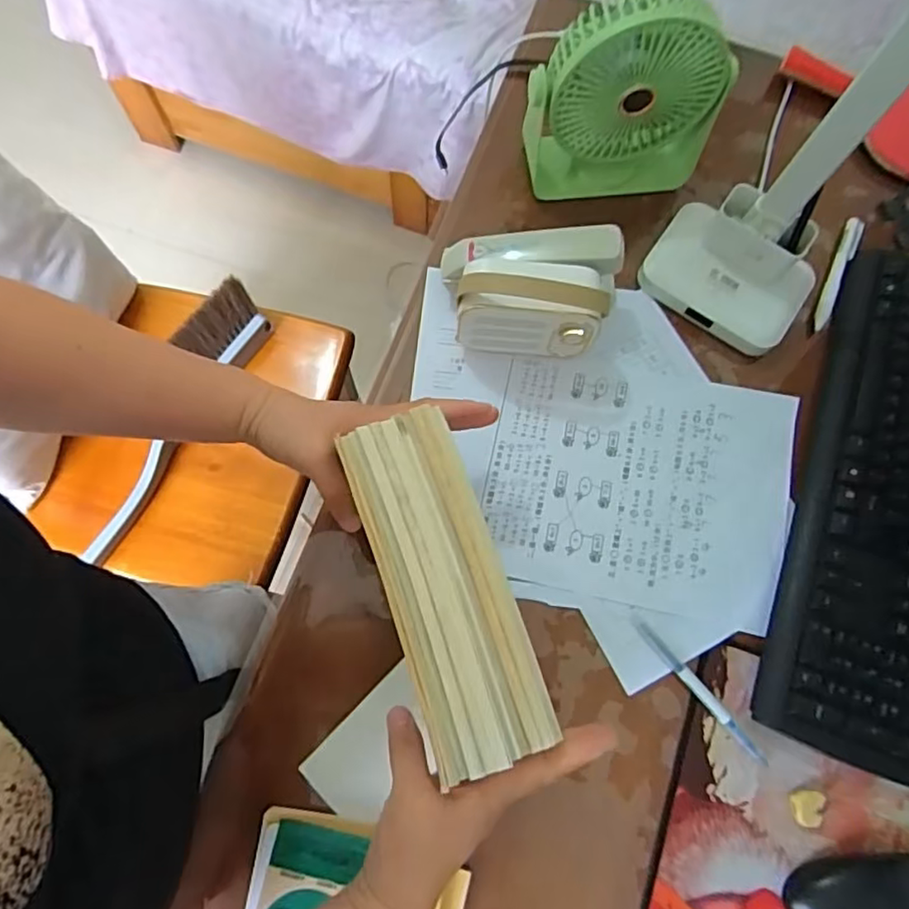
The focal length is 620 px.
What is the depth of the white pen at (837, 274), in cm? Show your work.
Edges: (858, 217), (816, 333)
True size parallel to the image plane: about 11.7 cm
Size in pixels = sqrt((858 - 816)^2 + (333 - 217)^2) = 123 px
Depth = focal length * true size / size in pixels = 620 * 11.7 / 123 = 59.0 cm
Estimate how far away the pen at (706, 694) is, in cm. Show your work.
Edges: (636, 619), (765, 764)
True size parallel to the image plane: about 15.0 cm
Size in pixels = sqrt((765 - 636)^2 + (764 - 619)^2) = 194 px
Depth = focal length * true size / size in pixels = 620 * 15.0 / 194 = 47.9 cm
